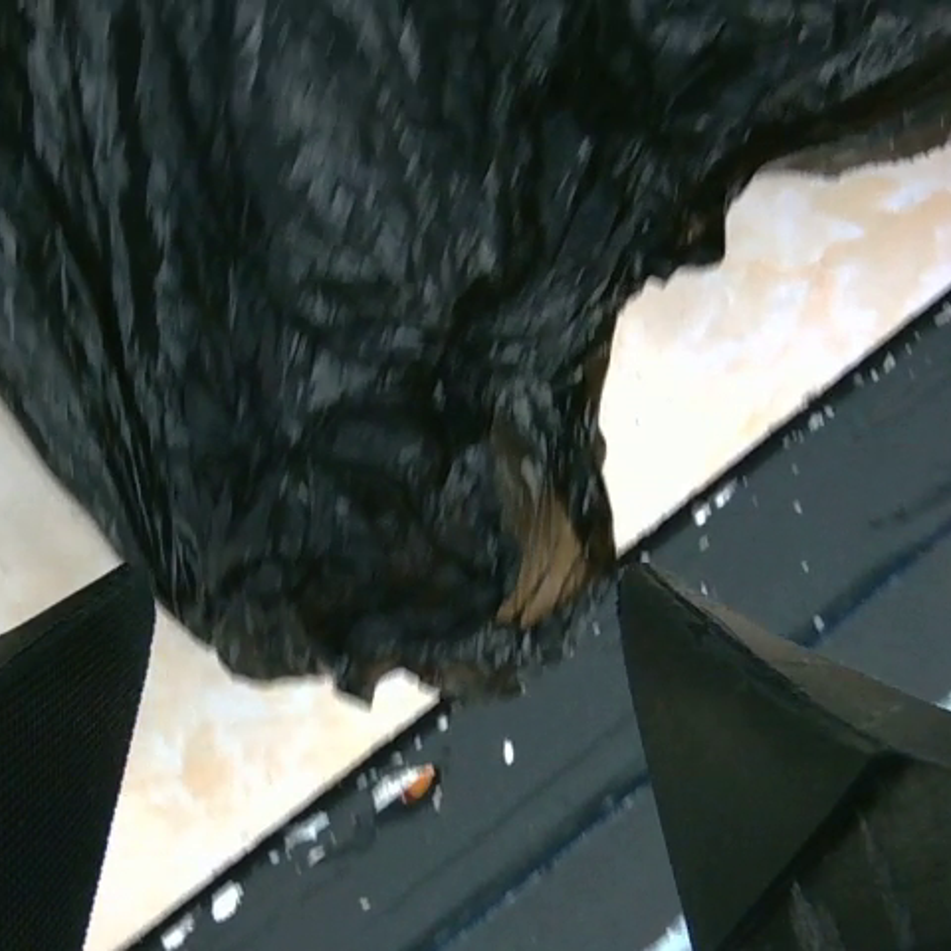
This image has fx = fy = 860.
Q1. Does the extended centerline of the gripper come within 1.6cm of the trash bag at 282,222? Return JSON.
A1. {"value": false}

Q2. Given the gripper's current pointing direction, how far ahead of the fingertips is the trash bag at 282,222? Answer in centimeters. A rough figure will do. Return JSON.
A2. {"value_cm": 7}

